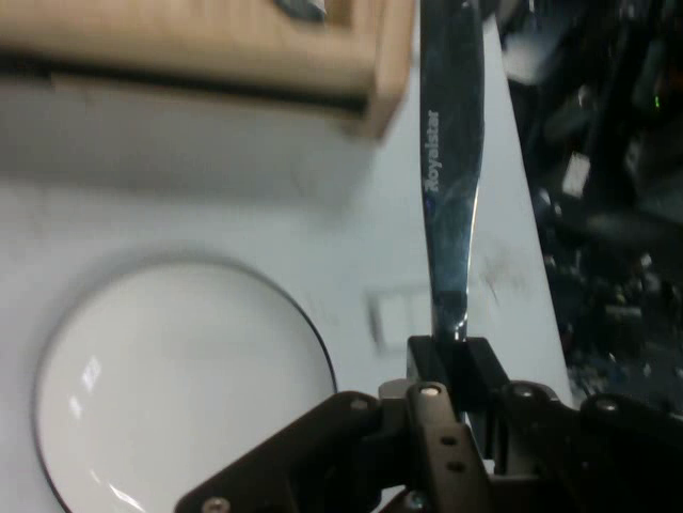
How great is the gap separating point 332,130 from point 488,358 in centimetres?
29.2

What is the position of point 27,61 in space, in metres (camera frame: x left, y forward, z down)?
(0.168, 0.347, -0.104)

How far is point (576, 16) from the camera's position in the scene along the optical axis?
0.80 metres

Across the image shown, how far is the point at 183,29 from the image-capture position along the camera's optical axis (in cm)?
31.1

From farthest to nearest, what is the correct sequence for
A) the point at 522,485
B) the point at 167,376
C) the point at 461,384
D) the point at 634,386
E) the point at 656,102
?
the point at 634,386 > the point at 656,102 > the point at 167,376 > the point at 461,384 > the point at 522,485

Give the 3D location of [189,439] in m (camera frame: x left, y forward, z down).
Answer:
(0.095, 0.405, 0.115)

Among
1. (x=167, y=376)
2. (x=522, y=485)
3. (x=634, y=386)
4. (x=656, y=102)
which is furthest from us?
(x=634, y=386)

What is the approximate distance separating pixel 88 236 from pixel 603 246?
0.58 metres

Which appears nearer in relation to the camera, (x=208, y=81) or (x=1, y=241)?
(x=208, y=81)

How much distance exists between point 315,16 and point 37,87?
18.4cm

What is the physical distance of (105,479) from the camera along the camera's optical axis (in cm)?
39.2

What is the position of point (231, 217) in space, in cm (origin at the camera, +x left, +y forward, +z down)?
(7.2, 42.0, -2.5)

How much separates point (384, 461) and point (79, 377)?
315 millimetres

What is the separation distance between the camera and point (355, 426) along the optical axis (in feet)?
0.41

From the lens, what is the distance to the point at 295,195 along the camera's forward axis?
42.4 cm

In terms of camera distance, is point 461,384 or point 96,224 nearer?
point 461,384

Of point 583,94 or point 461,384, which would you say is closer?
point 461,384

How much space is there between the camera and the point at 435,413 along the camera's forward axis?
12.7 centimetres

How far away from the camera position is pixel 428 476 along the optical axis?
4.04 inches

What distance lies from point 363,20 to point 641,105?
498mm

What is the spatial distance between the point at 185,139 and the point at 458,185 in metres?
0.29

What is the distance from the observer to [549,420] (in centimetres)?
12.3

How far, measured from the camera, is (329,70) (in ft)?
1.07
